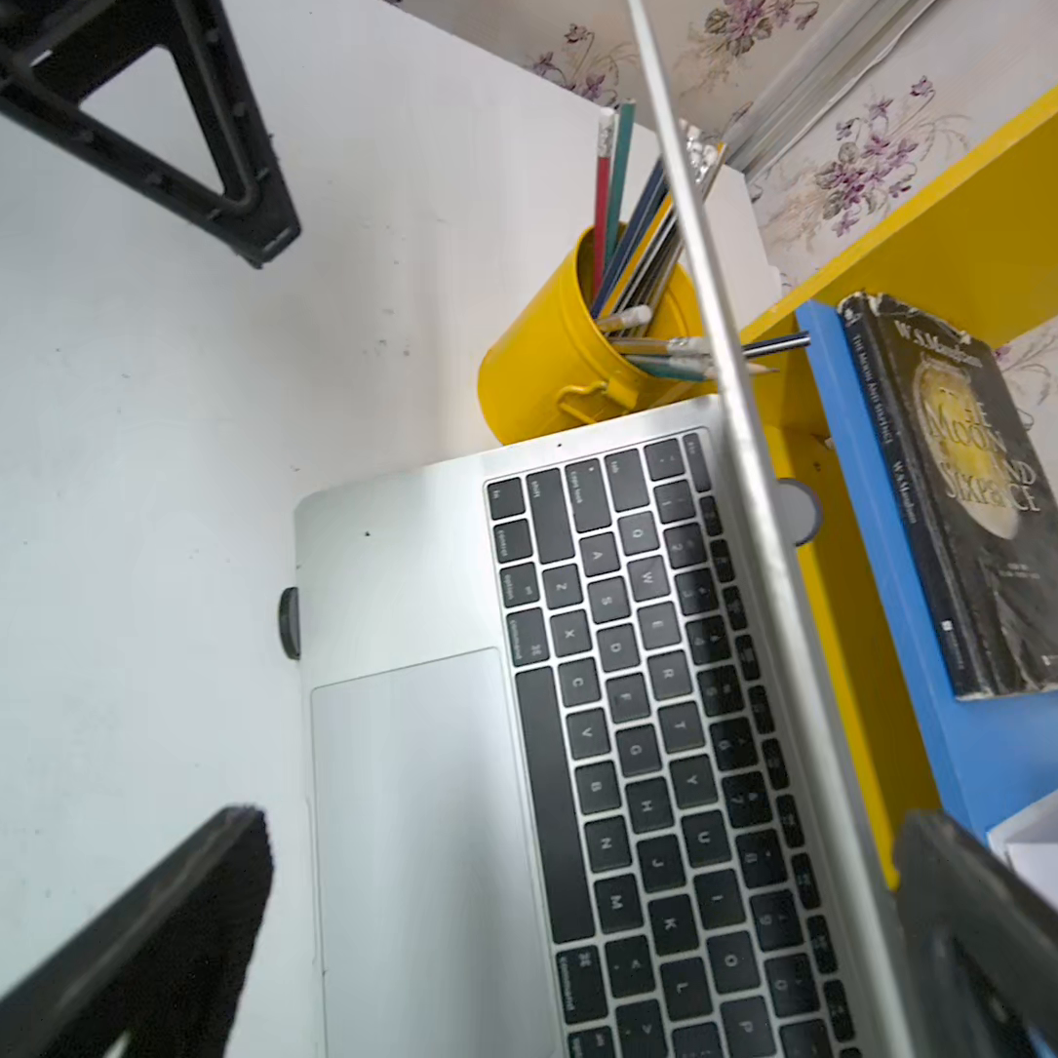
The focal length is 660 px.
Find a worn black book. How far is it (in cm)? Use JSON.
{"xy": [994, 552], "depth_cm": 35.9}
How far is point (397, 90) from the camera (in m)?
0.471
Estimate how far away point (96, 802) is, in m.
0.242
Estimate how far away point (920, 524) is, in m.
0.340
